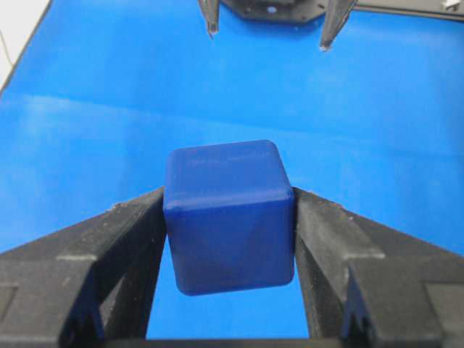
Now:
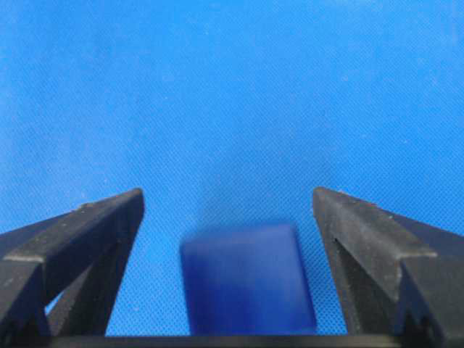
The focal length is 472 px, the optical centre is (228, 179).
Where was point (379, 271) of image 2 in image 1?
on the gripper
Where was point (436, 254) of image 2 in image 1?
on the gripper
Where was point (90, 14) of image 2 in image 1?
[160, 170]
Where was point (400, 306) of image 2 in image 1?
on the gripper
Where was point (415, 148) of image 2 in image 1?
hidden
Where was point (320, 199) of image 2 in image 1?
moved
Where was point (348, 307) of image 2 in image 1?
on the gripper
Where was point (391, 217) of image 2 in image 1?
on the gripper
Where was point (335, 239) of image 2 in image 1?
on the gripper
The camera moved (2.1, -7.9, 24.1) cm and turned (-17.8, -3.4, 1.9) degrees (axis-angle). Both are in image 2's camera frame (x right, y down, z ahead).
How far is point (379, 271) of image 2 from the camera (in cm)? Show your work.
In image 1: it moves with the camera, so can't triangulate
Depth ≈ 10.9 cm
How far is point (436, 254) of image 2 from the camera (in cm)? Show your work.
In image 1: it moves with the camera, so can't triangulate
Depth ≈ 9.5 cm
